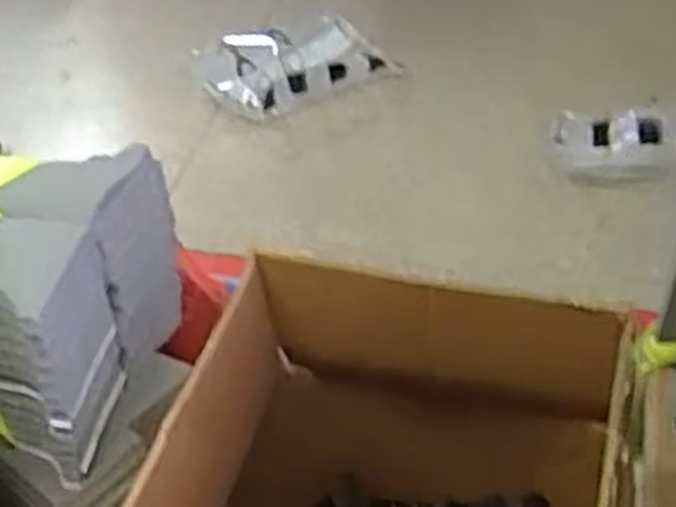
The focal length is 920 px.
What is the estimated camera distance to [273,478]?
1.106 m

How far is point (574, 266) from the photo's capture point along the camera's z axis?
1620 millimetres

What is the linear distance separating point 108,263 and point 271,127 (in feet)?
3.202

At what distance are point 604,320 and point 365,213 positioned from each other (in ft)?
3.008

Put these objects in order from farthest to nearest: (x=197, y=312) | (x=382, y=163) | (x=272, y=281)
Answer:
1. (x=382, y=163)
2. (x=197, y=312)
3. (x=272, y=281)

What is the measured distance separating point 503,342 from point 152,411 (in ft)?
1.196

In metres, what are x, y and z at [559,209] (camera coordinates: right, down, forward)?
(0.400, -0.080, 1.659)

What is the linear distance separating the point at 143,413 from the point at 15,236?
0.224 meters

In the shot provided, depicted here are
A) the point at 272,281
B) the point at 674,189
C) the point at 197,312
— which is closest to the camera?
the point at 272,281

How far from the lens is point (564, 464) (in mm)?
962

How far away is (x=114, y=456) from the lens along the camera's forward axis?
0.892 meters

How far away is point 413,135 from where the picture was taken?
5.936 ft

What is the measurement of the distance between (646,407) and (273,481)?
476mm

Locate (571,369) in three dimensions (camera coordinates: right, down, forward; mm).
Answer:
(210, 104, 821)

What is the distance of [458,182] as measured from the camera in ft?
5.726

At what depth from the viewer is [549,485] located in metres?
0.991

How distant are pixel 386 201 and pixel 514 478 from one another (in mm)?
772

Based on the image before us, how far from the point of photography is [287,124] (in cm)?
180.6

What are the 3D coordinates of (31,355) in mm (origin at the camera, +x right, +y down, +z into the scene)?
(-253, 84, 756)

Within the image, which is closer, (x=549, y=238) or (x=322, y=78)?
(x=549, y=238)

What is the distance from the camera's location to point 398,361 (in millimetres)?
880

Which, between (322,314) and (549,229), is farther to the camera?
(549,229)

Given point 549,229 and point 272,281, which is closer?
point 272,281
